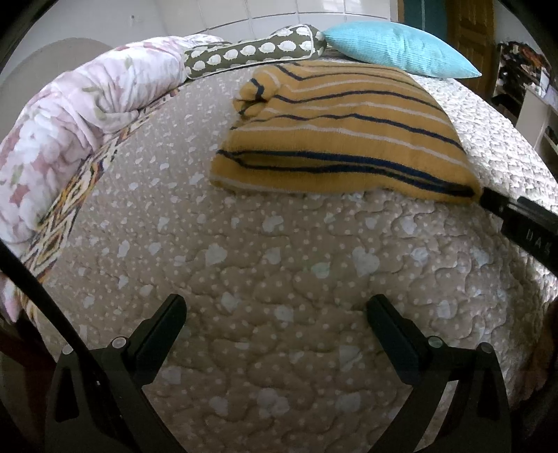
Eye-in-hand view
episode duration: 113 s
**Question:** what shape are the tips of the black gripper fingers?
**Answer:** rounded

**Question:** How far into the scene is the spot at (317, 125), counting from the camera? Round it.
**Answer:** about 0.13 metres

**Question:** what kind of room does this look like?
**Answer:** a bedroom

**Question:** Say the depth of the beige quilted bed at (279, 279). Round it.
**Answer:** about 0.12 metres

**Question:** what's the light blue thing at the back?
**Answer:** a pillow or cushion

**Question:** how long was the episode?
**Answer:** The episode lasted 113 s.

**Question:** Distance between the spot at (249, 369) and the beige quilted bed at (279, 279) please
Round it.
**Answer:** about 0.05 metres

